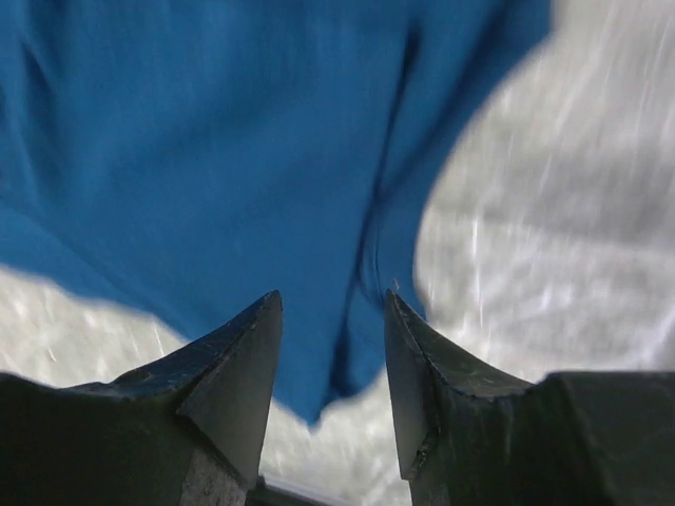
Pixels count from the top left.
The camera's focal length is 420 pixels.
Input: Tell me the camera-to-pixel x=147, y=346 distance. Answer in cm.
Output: The camera is 30.0cm from pixel x=147, y=346.
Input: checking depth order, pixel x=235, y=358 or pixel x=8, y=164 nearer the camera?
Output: Pixel x=235, y=358, I think.
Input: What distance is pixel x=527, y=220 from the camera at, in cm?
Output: Depth: 18.1cm.
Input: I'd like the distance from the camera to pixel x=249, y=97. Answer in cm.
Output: Looks like 17.8cm.
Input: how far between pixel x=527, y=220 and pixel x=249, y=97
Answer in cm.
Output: Straight line: 13.2cm.
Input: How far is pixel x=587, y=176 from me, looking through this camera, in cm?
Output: Maybe 16.6cm.
